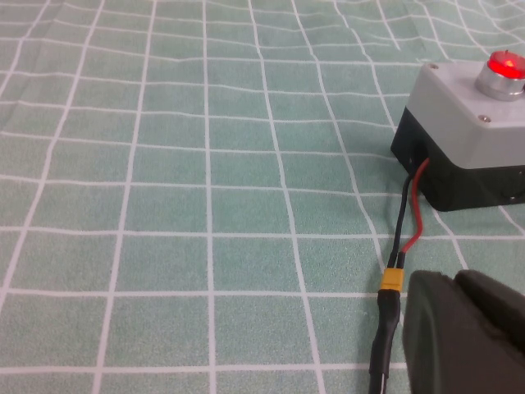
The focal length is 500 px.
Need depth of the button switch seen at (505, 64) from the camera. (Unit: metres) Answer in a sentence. The camera sees the button switch seen at (505, 64) at a depth of 0.288 m.
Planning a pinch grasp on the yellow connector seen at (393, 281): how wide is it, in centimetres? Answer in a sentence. The width across the yellow connector seen at (393, 281) works out to 1.1 cm.
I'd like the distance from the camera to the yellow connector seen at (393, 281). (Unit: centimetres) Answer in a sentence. Measured from the camera, the yellow connector seen at (393, 281) is 25.8 cm away.
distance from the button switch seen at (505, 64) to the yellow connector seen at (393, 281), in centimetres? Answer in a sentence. distance from the button switch seen at (505, 64) to the yellow connector seen at (393, 281) is roughly 14.4 cm
